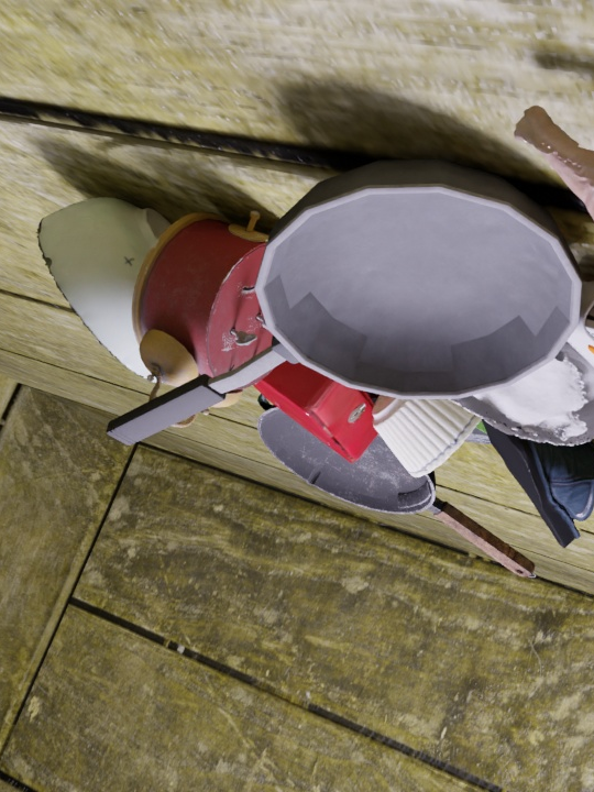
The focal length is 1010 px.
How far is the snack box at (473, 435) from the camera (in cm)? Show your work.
Endpoints: (374, 409), (486, 431)
Physical size ≈ 11.7 cm
Apparent size = √((486 - 374)² + (431 - 409)²) = 114 px
Distance from the camera = focal length × physical size / apparent size = 1010 × 11.7 / 114 = 103.7 cm
